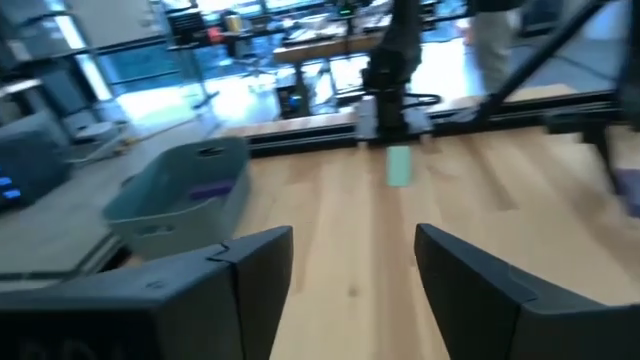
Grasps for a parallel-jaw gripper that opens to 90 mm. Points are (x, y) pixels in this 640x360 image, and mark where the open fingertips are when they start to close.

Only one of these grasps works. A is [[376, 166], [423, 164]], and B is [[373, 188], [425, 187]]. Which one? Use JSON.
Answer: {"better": "A", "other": "misses"}

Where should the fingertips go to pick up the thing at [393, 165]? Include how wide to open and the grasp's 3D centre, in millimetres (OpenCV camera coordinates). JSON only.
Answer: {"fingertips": [[382, 171], [416, 170]], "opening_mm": 48, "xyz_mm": [110, -18, 468]}

